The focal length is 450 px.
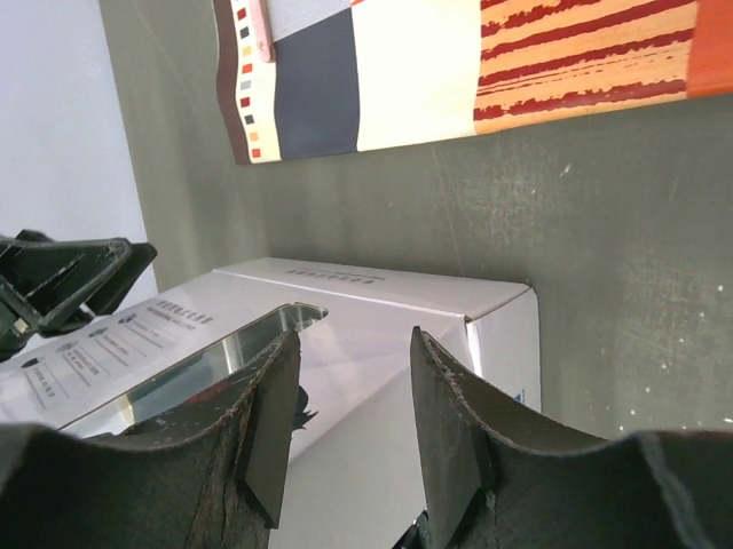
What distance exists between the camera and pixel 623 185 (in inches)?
7.75

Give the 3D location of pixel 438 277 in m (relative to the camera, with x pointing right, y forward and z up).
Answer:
(0.044, 0.277, 0.001)

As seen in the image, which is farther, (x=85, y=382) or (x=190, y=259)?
(x=190, y=259)

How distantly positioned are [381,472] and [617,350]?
13.2 centimetres

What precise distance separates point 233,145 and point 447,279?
0.850ft

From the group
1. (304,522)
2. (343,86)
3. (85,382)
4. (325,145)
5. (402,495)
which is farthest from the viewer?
(325,145)

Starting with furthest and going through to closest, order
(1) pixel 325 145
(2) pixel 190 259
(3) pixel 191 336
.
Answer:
(2) pixel 190 259, (1) pixel 325 145, (3) pixel 191 336

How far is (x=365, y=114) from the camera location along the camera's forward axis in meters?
0.290

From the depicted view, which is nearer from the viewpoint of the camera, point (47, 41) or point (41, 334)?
point (41, 334)

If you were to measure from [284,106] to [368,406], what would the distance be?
0.265 m

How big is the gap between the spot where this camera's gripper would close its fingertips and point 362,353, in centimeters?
5.0

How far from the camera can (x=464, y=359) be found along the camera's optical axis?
20.4cm

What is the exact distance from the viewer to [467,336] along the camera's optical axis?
0.205 meters

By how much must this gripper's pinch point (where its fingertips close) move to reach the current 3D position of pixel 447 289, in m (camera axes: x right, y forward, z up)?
(0.048, 0.100, 0.014)

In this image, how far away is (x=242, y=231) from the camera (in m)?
0.457

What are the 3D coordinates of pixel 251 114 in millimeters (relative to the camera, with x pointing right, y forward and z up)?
(-97, 378, 139)

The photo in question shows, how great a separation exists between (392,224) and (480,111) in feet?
0.329

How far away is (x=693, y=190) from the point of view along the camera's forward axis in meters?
0.179

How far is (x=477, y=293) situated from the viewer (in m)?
0.235

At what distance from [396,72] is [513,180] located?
9.8cm

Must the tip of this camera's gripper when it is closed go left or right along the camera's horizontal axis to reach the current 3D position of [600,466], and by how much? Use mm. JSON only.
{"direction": "right", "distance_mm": 24}

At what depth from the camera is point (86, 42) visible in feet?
2.001

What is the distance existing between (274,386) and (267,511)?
0.026m

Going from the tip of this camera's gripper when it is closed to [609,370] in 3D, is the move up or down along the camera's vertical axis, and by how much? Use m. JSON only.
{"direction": "down", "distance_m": 0.026}

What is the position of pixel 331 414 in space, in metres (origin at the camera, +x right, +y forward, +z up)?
(-0.012, 0.160, -0.049)

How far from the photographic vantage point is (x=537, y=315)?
0.795 feet
